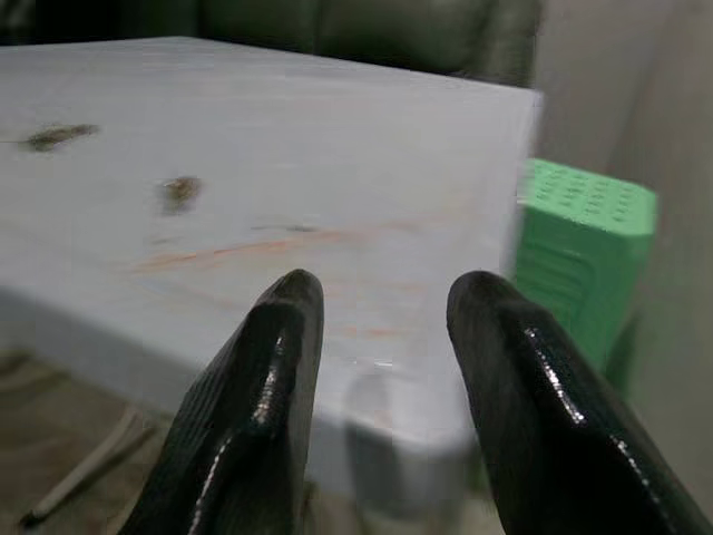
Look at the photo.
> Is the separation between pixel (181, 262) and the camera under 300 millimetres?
yes
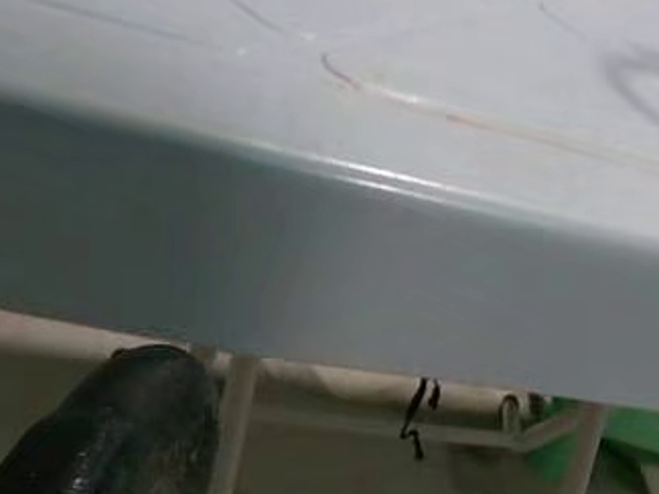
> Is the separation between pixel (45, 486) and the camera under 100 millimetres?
yes
